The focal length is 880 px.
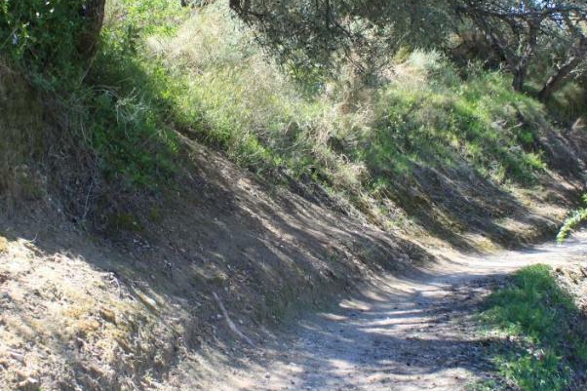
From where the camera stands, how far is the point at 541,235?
1996 centimetres

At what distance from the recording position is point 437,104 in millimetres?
23723

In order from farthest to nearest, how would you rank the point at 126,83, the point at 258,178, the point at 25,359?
the point at 258,178
the point at 126,83
the point at 25,359

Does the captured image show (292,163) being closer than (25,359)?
No

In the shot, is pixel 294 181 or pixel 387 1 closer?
pixel 387 1

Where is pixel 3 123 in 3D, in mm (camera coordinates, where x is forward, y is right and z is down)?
(7535, -2555, -633)

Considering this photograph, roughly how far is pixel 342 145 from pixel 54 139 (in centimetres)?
938

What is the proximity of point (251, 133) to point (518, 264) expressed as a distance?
5.18 m

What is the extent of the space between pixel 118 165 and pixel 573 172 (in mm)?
21421

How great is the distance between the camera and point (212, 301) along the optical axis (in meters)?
8.47

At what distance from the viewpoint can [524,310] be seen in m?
9.60

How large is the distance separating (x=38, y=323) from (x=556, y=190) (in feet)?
67.3

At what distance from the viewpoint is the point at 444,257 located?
15.8m

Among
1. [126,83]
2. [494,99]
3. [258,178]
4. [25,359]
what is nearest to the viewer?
[25,359]

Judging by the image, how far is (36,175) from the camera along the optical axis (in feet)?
25.2

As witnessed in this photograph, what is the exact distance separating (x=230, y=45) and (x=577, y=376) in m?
8.25

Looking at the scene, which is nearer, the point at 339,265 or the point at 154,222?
the point at 154,222

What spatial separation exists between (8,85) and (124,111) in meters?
1.91

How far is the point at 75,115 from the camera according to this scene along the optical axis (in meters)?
8.65

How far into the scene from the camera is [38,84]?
27.1ft

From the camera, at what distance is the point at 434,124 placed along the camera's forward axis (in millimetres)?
22699

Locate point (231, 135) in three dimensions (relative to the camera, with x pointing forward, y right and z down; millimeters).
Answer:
(12667, -903, -878)

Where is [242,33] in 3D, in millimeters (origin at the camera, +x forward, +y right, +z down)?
(14008, -828, -2608)
